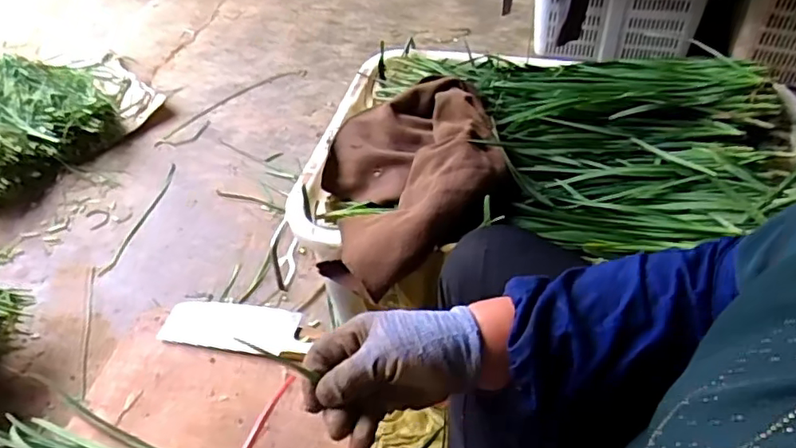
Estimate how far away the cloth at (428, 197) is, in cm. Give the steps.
Opposite edges: (317, 267), (492, 130)
Actual size ≈ 29.8 cm
Size in pixels = √((492 - 317)² + (267 - 130)²) = 222 px
Focal length ≈ 590 px
Distance from the camera = focal length × actual size / size in pixels = 590 × 29.8 / 222 = 79.2 cm
